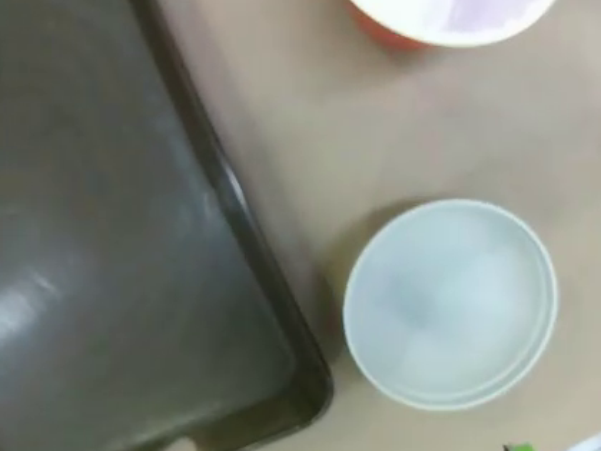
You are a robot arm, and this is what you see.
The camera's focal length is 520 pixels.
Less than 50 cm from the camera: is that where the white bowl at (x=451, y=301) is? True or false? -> True
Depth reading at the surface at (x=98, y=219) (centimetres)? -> Looks like 27.4 cm.
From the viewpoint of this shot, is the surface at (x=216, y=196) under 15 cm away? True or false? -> False
